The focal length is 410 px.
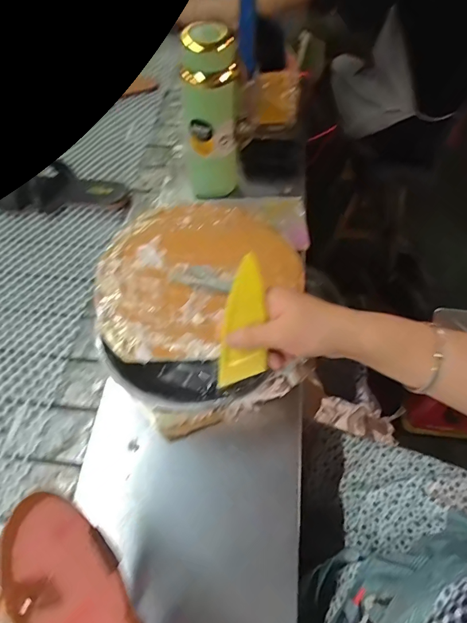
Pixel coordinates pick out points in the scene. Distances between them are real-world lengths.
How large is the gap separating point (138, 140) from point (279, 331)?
2.098 ft

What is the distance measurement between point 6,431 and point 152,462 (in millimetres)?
198

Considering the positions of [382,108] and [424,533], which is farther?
[382,108]

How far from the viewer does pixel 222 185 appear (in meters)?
0.699

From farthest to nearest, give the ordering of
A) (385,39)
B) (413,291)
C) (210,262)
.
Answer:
(413,291) → (385,39) → (210,262)

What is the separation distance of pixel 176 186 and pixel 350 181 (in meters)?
0.880

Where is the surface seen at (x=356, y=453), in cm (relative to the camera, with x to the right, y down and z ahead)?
(16.8, 19.4, 55.7)

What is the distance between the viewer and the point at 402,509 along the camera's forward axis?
479 millimetres

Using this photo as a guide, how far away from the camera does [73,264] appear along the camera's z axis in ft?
2.124

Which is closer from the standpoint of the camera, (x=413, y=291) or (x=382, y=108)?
(x=382, y=108)

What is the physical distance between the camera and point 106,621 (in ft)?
0.938

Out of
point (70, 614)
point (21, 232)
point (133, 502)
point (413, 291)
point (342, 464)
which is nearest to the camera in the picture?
point (70, 614)

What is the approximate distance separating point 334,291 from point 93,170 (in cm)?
82.2

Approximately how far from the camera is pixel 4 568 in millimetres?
276

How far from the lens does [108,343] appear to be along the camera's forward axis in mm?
454

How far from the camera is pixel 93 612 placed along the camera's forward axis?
0.937ft

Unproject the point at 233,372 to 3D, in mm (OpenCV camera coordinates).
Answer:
(0, 61, 410)

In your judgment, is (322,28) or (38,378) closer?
(38,378)

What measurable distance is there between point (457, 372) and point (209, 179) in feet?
1.620

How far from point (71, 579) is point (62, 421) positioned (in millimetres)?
246

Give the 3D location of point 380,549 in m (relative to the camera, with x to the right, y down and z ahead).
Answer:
(0.172, 0.278, 0.477)

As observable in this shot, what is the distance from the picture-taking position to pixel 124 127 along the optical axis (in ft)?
2.828

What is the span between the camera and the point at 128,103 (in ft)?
3.021
